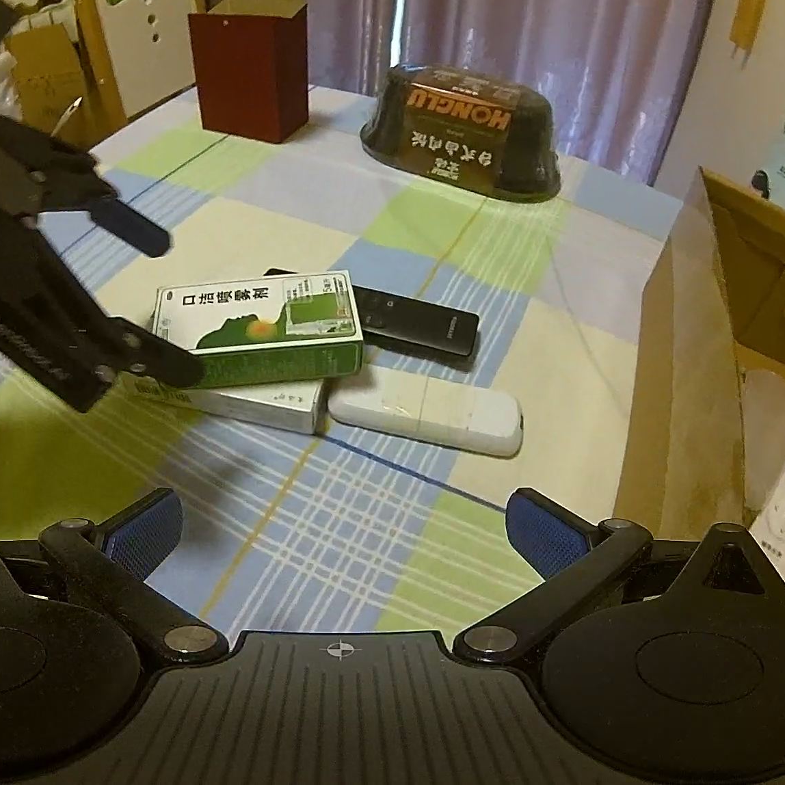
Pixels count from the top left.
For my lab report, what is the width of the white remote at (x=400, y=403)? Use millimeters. 37 mm
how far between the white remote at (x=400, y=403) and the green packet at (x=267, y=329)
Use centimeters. 8.5 cm
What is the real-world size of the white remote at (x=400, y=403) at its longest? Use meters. 0.111 m
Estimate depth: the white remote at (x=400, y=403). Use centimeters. 28.7 cm
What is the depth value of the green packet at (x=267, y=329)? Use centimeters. 26.7 cm
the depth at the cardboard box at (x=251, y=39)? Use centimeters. 41.3 cm
